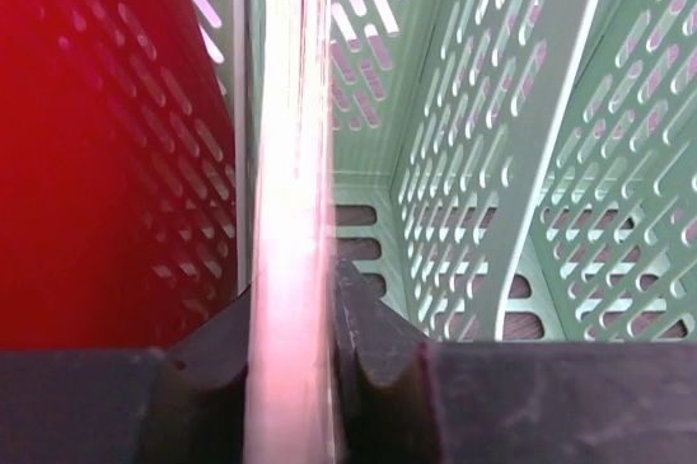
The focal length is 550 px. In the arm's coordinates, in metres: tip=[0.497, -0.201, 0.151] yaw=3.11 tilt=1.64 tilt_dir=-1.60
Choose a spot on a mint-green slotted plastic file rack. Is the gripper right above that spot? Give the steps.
Mint-green slotted plastic file rack: at (599, 148)
Going straight down, the gripper lands at: (308, 266)
Error right in the picture ≈ 0.136 m
Error up in the picture ≈ 0.102 m
Picture right, in the arm's axes = (cos(yaw), sin(yaw)) = (cos(3.11), sin(3.11)) = (-1.000, 0.032)
Picture up, in the arm's axes = (-sin(yaw), cos(yaw)) = (-0.032, -1.000)
Move = error right × picture right + error up × picture up = 0.136 × (-1.000, 0.032) + 0.102 × (-0.032, -1.000) = (-0.139, -0.098) m
New position = tip + move = (0.497, -0.201) + (-0.139, -0.098) = (0.358, -0.299) m
Length of the move = √((-0.139)² + (-0.098)²) = 0.170 m
Lined up (within 0.02 m)? 0.170 ≥ 0.02, so no
